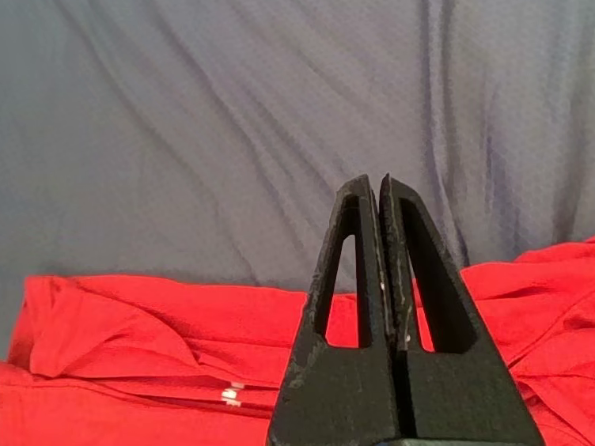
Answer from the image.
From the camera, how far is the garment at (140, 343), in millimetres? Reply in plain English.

The z-distance from the camera to the garment at (140, 343) is 425mm.

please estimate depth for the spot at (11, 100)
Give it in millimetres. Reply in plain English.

In this image, the depth of the spot at (11, 100) is roughly 550mm.

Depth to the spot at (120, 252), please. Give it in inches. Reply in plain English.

The range from the camera to the spot at (120, 252) is 18.4in.

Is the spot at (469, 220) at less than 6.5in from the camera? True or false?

false

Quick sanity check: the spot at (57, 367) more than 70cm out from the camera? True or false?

false

